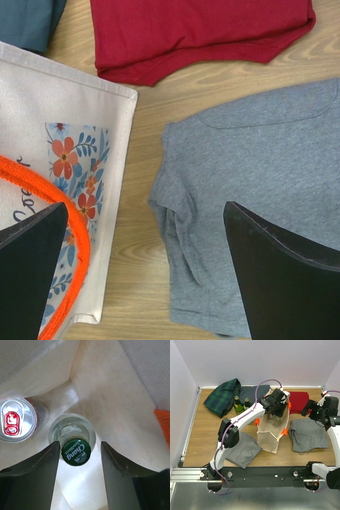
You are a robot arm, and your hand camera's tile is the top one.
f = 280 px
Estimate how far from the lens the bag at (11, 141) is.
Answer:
20.4 cm
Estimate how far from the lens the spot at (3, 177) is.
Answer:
18.5 cm
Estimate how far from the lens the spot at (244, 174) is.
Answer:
31.6 cm
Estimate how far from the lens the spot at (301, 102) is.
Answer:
29.8 cm
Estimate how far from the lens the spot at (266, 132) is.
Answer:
31.3 cm
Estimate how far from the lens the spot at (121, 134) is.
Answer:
37.4 cm
